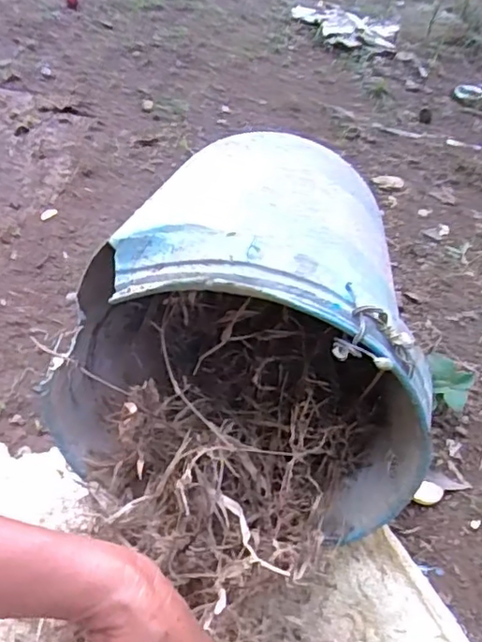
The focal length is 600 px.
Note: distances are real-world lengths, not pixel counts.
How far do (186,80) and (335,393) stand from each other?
100.6 centimetres

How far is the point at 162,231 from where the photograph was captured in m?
0.420

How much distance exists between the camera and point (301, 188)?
507mm

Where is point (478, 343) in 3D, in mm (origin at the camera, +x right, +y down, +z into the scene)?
(303, 29, 759)

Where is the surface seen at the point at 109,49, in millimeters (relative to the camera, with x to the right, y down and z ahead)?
(-300, -622, 1372)

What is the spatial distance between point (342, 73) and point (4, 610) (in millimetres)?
1357

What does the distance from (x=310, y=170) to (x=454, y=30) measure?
3.945 feet

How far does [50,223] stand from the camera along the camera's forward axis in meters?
0.895

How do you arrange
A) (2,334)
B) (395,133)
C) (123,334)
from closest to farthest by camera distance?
(123,334), (2,334), (395,133)

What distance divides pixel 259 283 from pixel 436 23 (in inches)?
54.97

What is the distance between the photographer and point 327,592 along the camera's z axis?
519 mm

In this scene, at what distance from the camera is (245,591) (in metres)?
0.459

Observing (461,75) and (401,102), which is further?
(461,75)

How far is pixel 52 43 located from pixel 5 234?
2.399 ft

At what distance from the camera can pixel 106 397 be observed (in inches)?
21.47

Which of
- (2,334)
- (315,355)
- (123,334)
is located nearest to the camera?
(315,355)

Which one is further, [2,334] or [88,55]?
[88,55]

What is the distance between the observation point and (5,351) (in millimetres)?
714

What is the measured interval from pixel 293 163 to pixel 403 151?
26.17 inches

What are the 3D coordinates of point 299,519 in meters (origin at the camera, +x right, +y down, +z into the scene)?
(0.049, 0.165, 0.491)

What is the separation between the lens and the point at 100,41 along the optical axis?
54.86 inches

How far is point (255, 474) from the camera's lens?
1.696ft

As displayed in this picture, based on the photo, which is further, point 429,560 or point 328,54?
point 328,54
